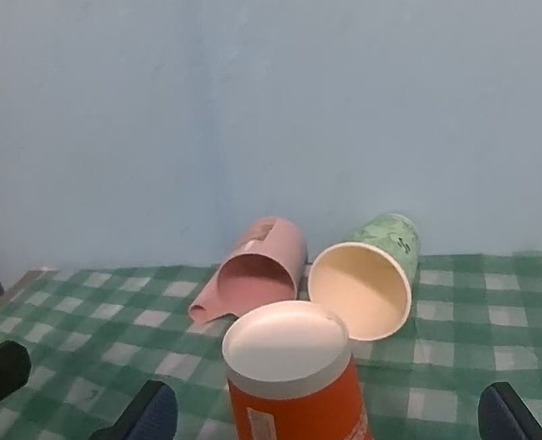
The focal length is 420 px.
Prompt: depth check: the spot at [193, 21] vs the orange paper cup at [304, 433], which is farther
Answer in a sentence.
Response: The spot at [193, 21], it's more distant.

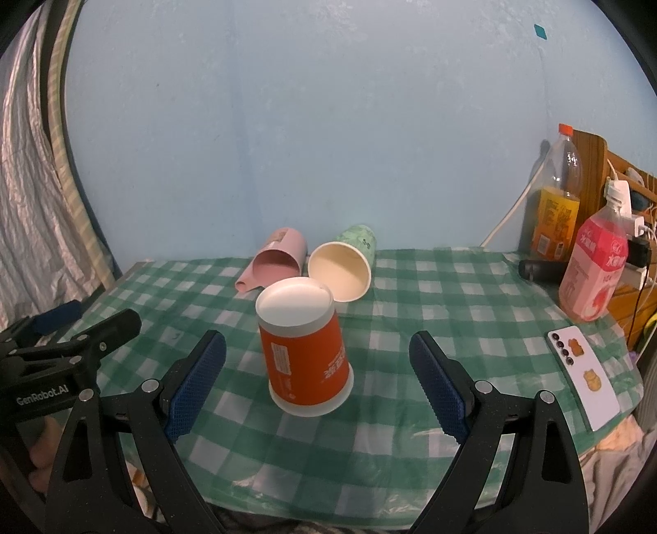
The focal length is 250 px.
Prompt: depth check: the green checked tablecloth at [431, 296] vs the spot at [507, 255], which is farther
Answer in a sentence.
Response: The spot at [507, 255], it's more distant.

